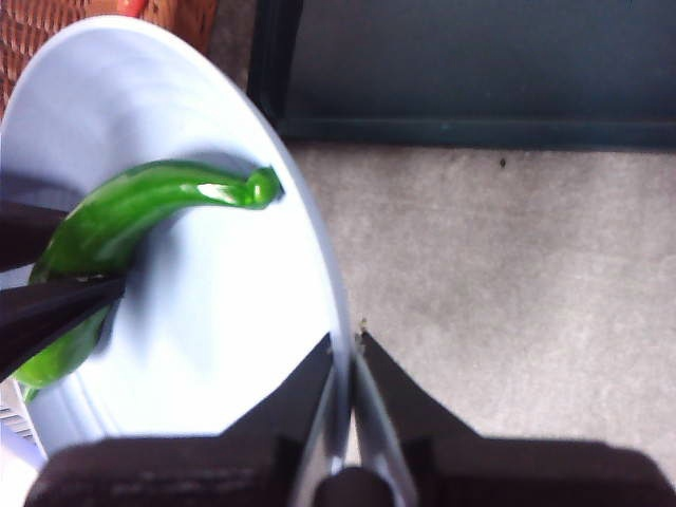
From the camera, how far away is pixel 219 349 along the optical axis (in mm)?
177

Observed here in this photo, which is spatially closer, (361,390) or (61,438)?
(361,390)

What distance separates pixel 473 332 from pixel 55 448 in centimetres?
18.7

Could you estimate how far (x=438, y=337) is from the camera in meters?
0.236

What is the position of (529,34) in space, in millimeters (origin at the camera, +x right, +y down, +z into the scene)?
(82, -98, 215)

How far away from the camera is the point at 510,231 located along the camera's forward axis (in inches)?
8.65

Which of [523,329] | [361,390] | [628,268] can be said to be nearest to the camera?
[361,390]

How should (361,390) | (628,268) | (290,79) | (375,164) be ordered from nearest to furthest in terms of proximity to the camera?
(361,390), (628,268), (375,164), (290,79)

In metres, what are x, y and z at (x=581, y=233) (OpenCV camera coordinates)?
(0.101, -0.008, 0.205)

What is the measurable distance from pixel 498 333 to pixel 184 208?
0.148 meters

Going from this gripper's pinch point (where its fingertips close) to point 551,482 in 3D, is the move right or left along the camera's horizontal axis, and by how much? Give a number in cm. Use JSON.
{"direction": "right", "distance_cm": 2.2}

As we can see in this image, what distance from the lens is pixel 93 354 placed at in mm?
209

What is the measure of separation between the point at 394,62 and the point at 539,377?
170 mm

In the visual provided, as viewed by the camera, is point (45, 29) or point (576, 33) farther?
point (45, 29)

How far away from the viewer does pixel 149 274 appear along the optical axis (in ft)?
0.633

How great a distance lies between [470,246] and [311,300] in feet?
0.371

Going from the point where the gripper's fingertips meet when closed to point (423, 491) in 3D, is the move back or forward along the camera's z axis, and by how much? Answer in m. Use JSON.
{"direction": "back", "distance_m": 0.059}

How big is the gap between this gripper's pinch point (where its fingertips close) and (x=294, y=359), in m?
0.034

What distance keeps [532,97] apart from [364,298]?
0.127m

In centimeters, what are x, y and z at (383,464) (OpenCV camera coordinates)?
(0.7, 3.9, 8.7)

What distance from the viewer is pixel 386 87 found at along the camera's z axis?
0.250 meters

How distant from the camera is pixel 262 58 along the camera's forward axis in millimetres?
294

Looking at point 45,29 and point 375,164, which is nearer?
point 375,164

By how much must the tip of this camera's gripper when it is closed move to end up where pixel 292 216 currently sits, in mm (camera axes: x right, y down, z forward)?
(-17, -40, 18)

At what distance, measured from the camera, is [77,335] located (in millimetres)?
190

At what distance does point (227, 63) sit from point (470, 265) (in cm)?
20.9

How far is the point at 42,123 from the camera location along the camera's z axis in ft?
0.576
